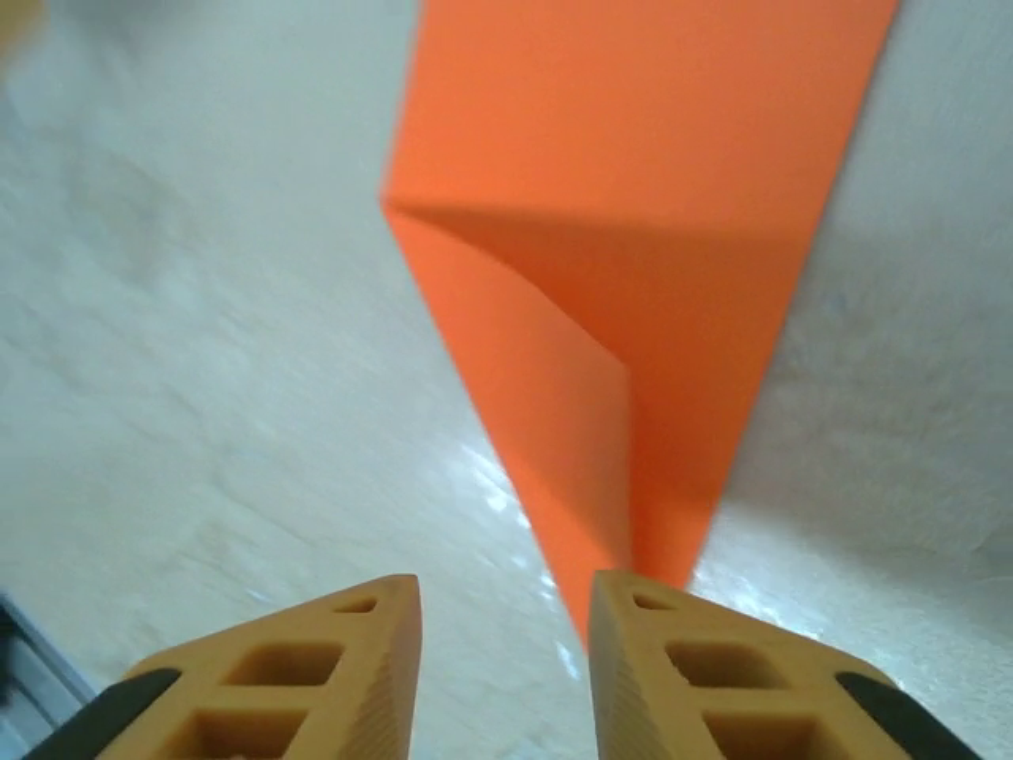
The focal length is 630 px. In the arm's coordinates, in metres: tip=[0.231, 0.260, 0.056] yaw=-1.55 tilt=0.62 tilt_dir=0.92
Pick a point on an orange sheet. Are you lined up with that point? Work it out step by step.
Orange sheet: at (613, 170)
Where the gripper would land if lowered vertically: (614, 513)
Error right in the image ≈ -0.002 m
Error up in the image ≈ 0.072 m
Image right, in the arm's axes = (cos(yaw), sin(yaw)) = (cos(-1.55), sin(-1.55)) = (0.021, -1.000)
Image up, in the arm's axes = (-sin(yaw), cos(yaw)) = (1.000, 0.021)
Move = error right × image right + error up × image up = -0.002 × (0.021, -1.000) + 0.072 × (1.000, 0.021) = (0.072, 0.004) m
Target = tip + move = (0.231, 0.260) + (0.072, 0.004) = (0.303, 0.264) m
Distance to move = √(0.072² + 0.004²) = 0.072 m
Lined up (within 0.02 m)? 0.072 ≥ 0.02, so no
